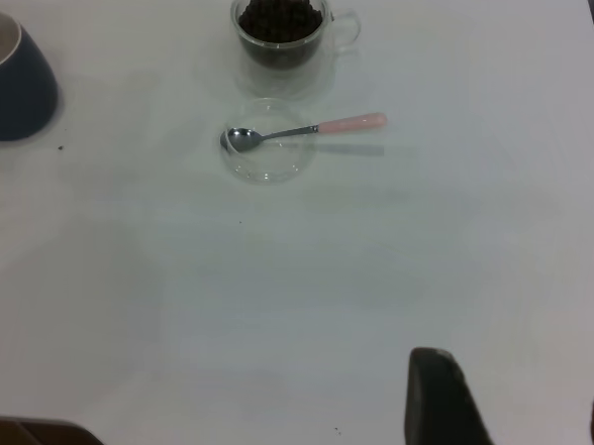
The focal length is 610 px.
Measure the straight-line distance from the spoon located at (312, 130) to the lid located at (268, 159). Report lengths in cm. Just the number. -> 5.0
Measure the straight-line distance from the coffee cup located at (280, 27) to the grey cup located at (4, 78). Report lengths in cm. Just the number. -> 23.4
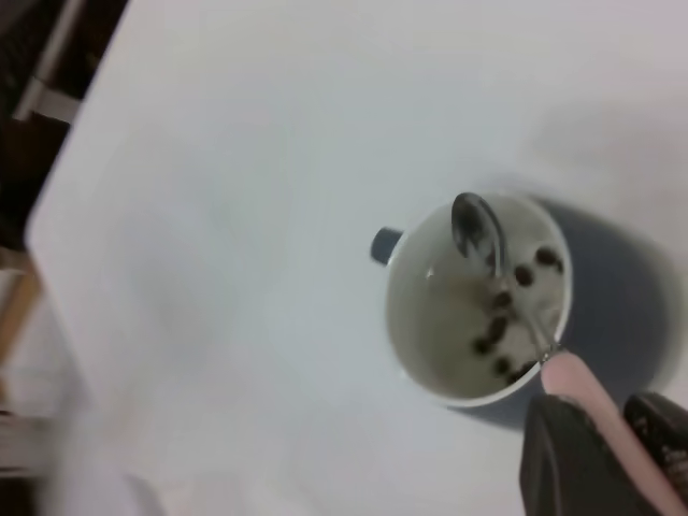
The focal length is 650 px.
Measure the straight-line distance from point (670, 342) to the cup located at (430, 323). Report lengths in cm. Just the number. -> 9.8
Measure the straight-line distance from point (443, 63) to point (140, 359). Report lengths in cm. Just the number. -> 33.8
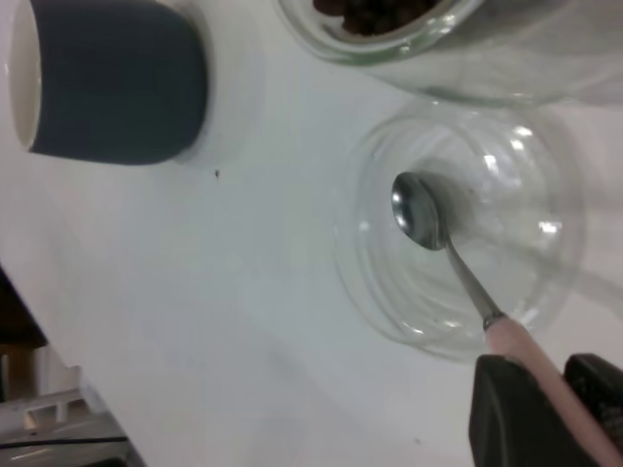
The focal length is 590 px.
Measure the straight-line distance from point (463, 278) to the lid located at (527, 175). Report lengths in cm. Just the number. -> 3.7
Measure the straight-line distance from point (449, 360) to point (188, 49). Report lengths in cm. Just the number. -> 21.5
